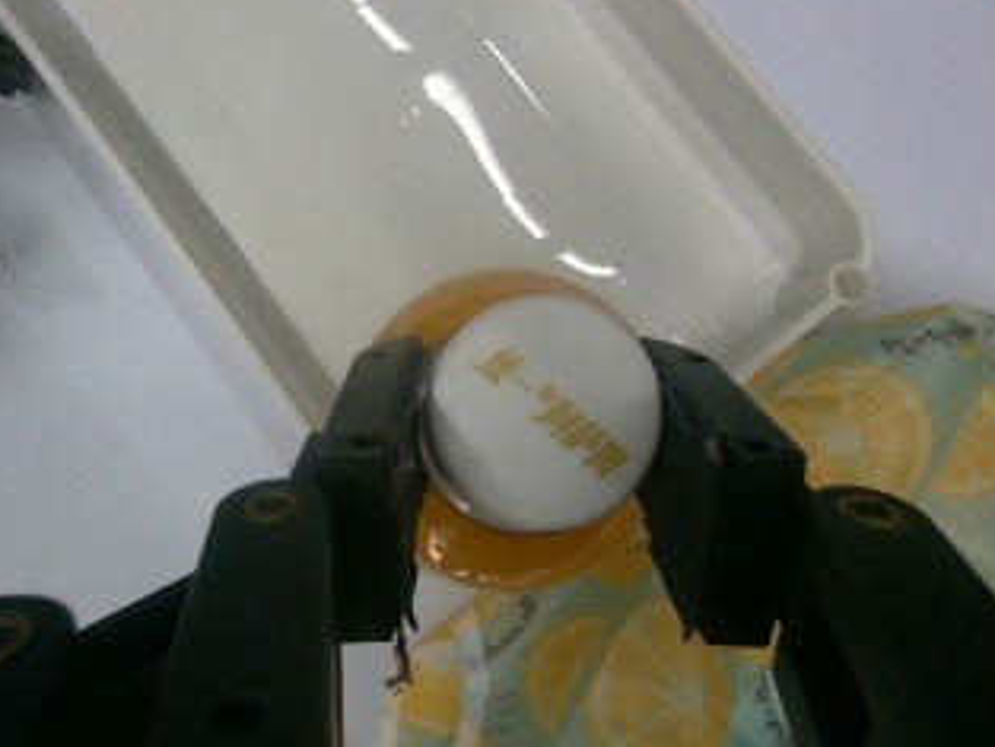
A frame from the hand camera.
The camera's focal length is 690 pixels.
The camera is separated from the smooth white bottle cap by 9.0 centimeters.
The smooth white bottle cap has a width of 3.1 centimeters.
